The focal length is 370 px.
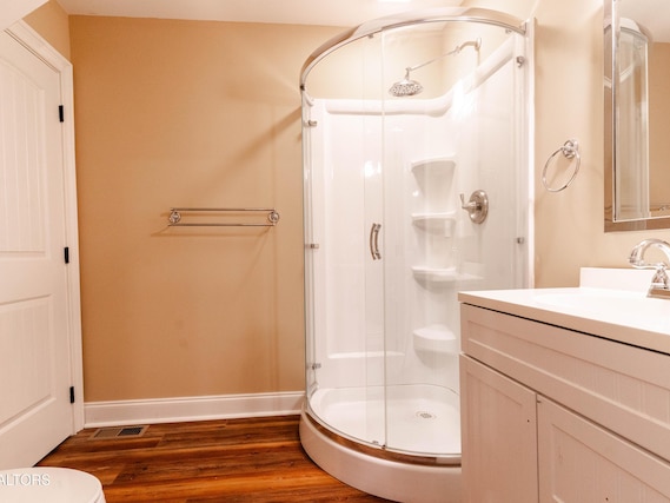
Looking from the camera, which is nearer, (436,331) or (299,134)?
(436,331)

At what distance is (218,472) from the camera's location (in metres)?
1.66

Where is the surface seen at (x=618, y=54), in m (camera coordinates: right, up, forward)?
(0.88, 0.61, 1.18)

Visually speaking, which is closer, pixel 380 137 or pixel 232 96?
pixel 380 137

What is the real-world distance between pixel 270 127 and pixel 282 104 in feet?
0.54

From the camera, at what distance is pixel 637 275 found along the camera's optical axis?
43.6 inches

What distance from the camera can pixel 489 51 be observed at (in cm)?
165

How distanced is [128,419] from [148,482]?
70 cm

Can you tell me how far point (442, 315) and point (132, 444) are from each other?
5.80 ft

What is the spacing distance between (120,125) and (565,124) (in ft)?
7.48

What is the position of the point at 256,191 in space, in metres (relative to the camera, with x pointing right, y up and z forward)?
(-0.49, 0.37, 2.26)

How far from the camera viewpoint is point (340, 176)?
90.2 inches

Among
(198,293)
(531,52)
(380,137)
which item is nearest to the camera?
(531,52)

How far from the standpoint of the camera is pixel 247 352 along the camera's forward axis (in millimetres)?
2266

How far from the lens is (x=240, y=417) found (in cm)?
223

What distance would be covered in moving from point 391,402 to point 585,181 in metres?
1.23

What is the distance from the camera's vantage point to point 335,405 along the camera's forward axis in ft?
6.73

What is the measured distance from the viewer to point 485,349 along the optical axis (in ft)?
3.36

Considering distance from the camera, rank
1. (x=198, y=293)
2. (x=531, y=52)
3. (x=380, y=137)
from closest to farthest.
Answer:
(x=531, y=52), (x=380, y=137), (x=198, y=293)

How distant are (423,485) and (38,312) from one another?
6.37 feet

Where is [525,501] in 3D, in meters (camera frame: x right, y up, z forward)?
(0.44, -0.57, 0.86)

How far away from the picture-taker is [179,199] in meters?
2.20
